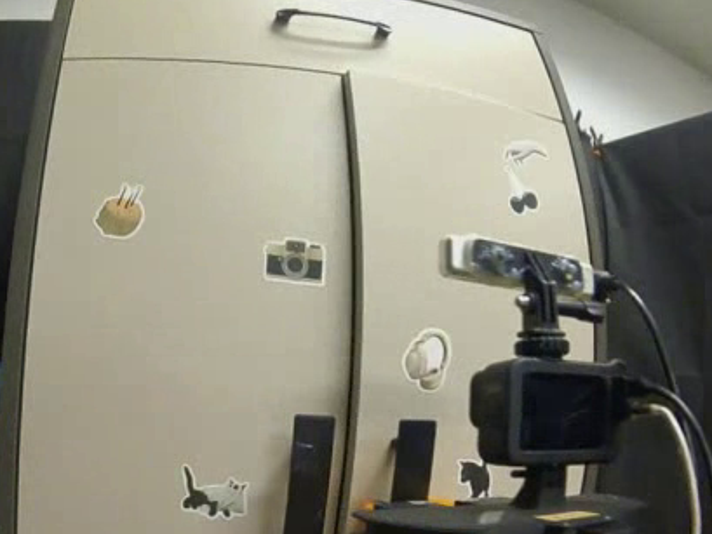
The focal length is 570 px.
Operator: Of pixel x=20, y=204 and pixel x=267, y=47, which lies nearer to the camera?
Robot: Pixel x=20, y=204.
Operator: Pixel x=20, y=204 is how far from pixel x=209, y=98? Say it as you would aloud.
Robot: Twenty centimetres.
Operator: For this image, determine the depth of pixel x=335, y=313. Say it as you would aloud.
Robot: Forty-five centimetres.
Operator: depth from camera for pixel x=209, y=98
Say it as you would aloud.
Robot: Forty-seven centimetres.
Operator: How far apart, point to point, are pixel x=429, y=439 and pixel x=82, y=54? Say it as you would aloud.
Robot: Forty-eight centimetres.
Operator: At what distance from the camera does pixel x=101, y=319 appear? Say it as you would aloud.
Robot: Thirty-eight centimetres.
Operator: Could you estimate how far pixel x=82, y=54 is from the camera? Say it as you would aloud.
Robot: Forty-four centimetres.
